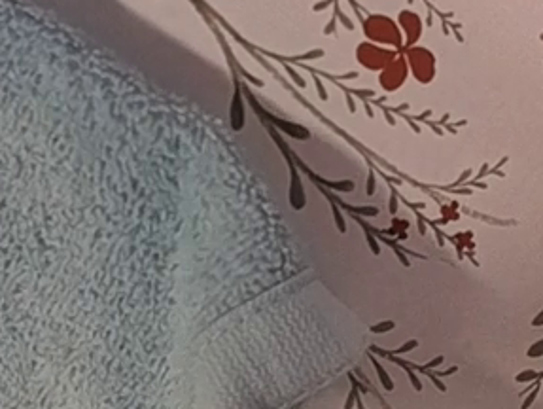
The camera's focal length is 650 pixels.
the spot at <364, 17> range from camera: 0.111 m
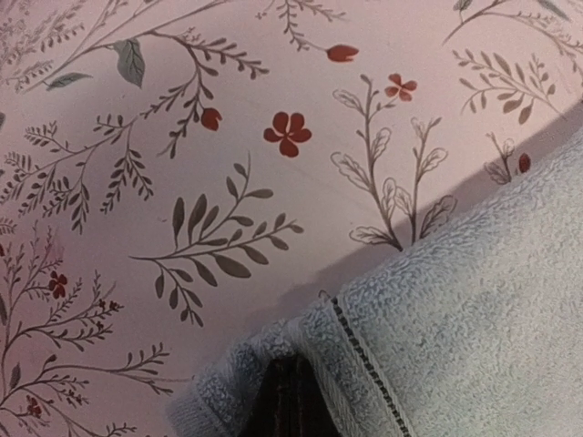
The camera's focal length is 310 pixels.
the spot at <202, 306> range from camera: 0.106 m
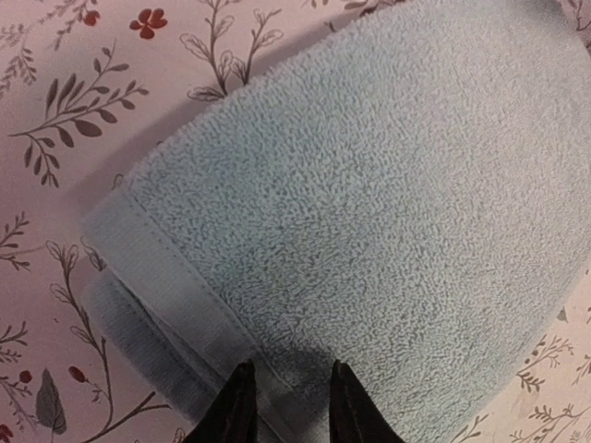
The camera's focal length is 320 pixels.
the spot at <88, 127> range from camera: 0.100 m
